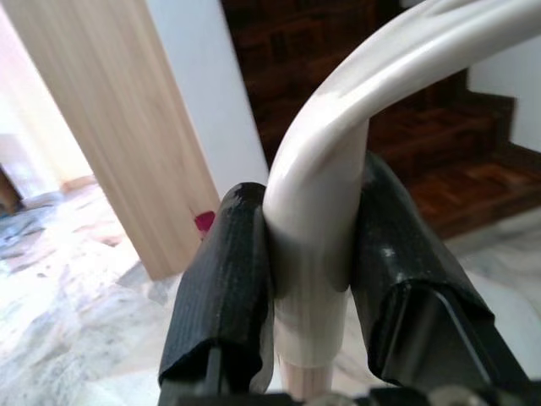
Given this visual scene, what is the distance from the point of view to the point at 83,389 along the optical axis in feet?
3.400

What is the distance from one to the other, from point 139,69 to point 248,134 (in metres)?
0.461

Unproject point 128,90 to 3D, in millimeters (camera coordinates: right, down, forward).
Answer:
(-434, -339, 1070)

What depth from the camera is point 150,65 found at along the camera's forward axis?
1.044 m

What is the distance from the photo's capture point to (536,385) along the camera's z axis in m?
0.074

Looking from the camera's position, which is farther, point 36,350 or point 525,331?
point 36,350

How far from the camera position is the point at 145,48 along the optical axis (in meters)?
1.020

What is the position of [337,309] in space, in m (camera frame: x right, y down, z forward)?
(0.018, 0.029, 0.089)

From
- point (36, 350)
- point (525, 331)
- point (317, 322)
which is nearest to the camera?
point (317, 322)

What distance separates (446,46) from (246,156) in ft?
2.622

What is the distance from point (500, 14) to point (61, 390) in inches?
53.31

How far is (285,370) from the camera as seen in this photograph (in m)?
0.113

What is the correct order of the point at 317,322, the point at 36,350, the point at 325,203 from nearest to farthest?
the point at 325,203
the point at 317,322
the point at 36,350

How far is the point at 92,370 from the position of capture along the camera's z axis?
108.9 cm

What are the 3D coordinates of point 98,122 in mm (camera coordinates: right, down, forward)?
(-544, -246, 1106)

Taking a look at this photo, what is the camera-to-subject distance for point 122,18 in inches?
38.48

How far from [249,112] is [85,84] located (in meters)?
0.571

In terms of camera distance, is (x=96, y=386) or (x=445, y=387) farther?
(x=96, y=386)

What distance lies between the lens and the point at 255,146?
0.860 m

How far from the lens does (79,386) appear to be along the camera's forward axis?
3.445 ft

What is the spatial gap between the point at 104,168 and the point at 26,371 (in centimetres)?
73.4

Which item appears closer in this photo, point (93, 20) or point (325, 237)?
point (325, 237)

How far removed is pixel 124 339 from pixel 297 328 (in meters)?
1.268
